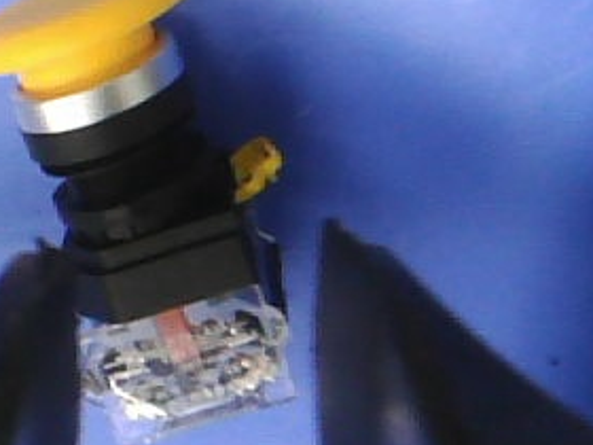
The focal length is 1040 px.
distance from camera to the button at (130,202)? (in metres) Digits only.
0.163
Please tell me the depth of pixel (513,431) as seen from the camera. (in metres) Digits only.
0.088
how far away is pixel (538,365) from the camera in this shot
(in metres) Digits only.
0.209
Is pixel (422,51) at less than 0.4 m from the camera? Write 1 for yes and 0 for no.
1
what depth is pixel (214,407) at
(in metres) Digits only.
0.182
Let me know the depth of pixel (140,166). (in metres) Digits only.
0.161
Estimate how far from the lens pixel (170,164) is. (in metres) Digits only.
0.163
Roughly how far is the button at (130,202) from pixel (422,51) in the actual scene? (in metres) Digits only.
0.061
